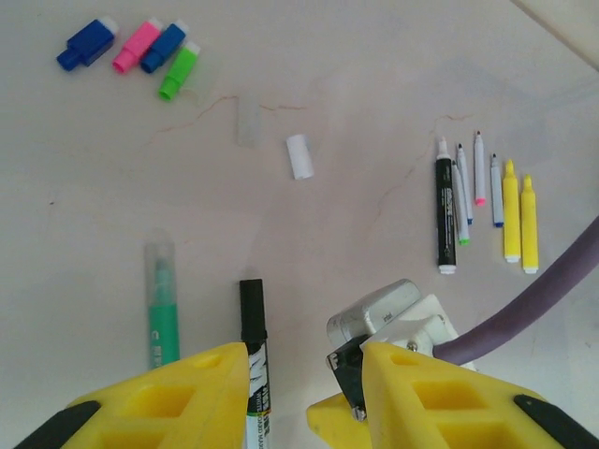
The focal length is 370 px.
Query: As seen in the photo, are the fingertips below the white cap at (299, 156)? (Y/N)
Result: Y
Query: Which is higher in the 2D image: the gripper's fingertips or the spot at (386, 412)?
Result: the gripper's fingertips
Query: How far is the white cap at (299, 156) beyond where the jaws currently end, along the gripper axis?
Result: 19.5 cm
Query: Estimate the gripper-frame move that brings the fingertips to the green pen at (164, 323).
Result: left by 7.7 cm; down by 6.6 cm; forward by 8.9 cm
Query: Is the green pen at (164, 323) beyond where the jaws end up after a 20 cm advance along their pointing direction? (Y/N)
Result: N
